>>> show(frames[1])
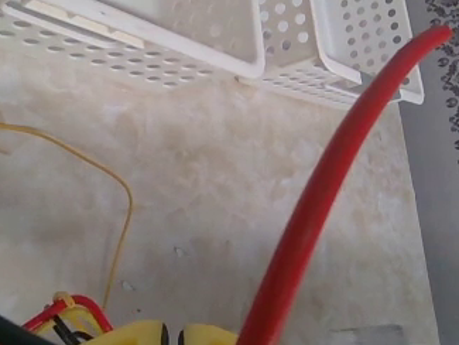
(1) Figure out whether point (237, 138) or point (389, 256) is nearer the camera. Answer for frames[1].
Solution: point (237, 138)
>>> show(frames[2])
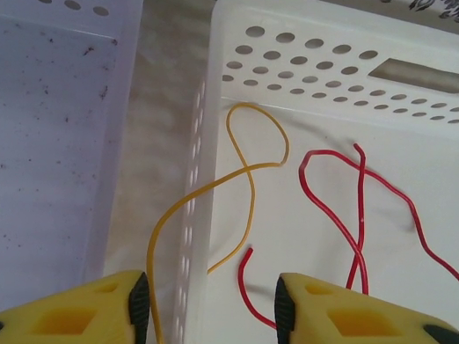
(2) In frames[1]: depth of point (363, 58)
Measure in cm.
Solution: 60 cm
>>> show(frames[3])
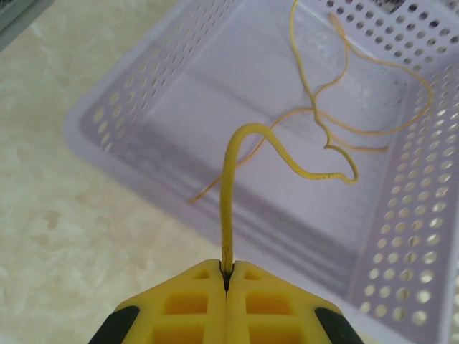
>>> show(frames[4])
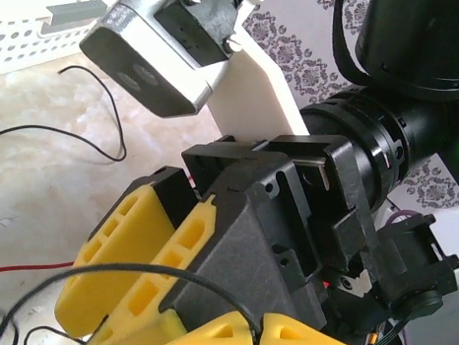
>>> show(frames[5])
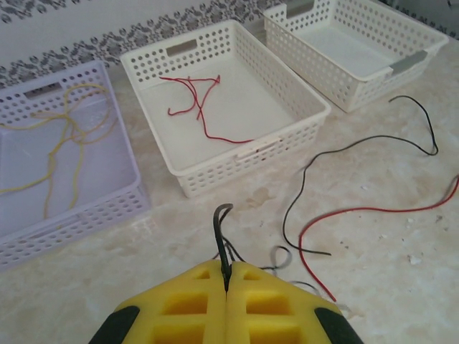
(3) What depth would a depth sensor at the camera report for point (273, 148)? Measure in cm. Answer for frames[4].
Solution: 14 cm
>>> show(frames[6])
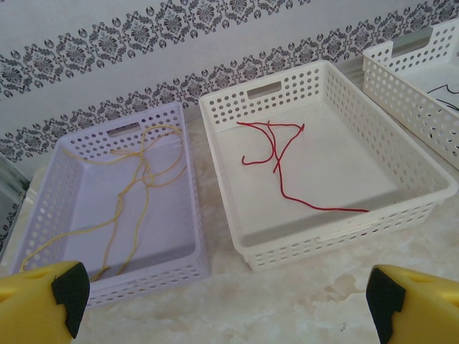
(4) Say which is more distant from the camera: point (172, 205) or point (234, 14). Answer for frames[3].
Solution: point (234, 14)
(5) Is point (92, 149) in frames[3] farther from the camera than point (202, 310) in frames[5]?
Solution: yes
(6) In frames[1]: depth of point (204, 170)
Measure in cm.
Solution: 41 cm
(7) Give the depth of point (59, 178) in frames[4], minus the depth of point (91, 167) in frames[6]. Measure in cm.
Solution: -22 cm
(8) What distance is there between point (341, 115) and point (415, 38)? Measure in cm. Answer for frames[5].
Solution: 22 cm
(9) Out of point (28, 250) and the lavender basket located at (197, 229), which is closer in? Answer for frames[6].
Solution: the lavender basket located at (197, 229)
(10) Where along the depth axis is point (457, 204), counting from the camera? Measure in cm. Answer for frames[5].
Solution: 40 cm
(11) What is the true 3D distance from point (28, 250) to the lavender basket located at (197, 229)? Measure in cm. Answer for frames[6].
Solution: 25 cm
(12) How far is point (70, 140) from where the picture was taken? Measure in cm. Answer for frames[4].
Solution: 41 cm
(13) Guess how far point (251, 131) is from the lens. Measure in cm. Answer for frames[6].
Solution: 55 cm
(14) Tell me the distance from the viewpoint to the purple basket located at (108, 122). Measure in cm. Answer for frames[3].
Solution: 17 cm
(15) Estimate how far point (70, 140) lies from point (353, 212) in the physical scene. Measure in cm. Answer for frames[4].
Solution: 35 cm
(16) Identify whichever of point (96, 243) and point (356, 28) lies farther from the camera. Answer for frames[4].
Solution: point (356, 28)
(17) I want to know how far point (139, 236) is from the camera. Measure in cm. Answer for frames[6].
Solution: 45 cm
